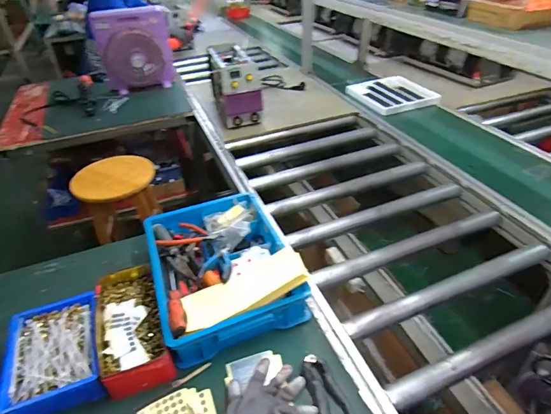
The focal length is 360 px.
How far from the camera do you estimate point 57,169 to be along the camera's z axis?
177.0 cm

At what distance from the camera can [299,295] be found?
69.0 centimetres

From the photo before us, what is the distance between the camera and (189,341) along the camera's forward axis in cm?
63.1

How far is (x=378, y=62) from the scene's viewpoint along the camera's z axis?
2.022 metres

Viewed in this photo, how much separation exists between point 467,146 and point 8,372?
4.917 ft

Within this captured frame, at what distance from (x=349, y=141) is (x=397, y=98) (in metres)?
0.385

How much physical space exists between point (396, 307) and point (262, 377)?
34.2cm

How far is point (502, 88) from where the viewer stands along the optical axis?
1712 millimetres

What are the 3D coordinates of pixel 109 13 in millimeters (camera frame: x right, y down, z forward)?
(-728, -851, 1599)

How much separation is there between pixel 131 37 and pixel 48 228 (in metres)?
0.939

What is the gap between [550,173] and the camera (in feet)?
3.812

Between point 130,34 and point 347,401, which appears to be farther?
point 130,34

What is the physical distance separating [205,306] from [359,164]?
873 millimetres

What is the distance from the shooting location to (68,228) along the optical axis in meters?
1.728

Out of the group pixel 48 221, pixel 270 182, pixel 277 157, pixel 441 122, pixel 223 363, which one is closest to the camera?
pixel 223 363

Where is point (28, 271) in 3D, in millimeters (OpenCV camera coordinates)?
(-576, 151, 851)

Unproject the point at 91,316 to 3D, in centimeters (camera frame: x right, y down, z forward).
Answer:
(-34.6, 20.7, 68.7)

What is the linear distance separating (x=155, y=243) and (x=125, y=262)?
0.155 meters

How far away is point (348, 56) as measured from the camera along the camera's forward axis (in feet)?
7.175

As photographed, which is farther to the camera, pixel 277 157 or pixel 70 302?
pixel 277 157

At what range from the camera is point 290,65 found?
217.7 centimetres

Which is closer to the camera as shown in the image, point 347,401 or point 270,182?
point 347,401

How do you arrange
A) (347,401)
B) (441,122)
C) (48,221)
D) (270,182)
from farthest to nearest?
(48,221)
(441,122)
(270,182)
(347,401)
